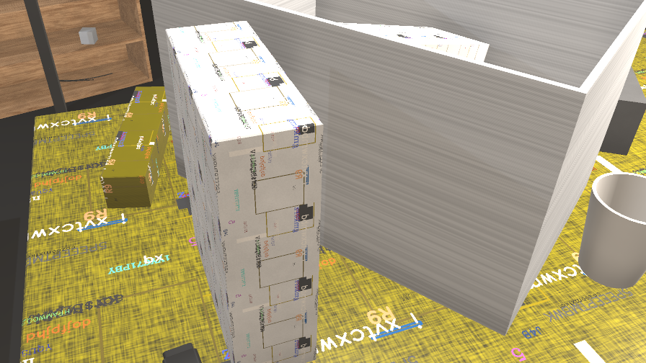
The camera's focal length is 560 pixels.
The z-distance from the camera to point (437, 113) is 39 centimeters.
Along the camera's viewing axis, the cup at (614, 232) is 47 centimeters out.
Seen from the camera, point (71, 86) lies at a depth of 237 centimeters.
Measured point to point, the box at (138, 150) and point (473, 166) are 36 centimeters apart.
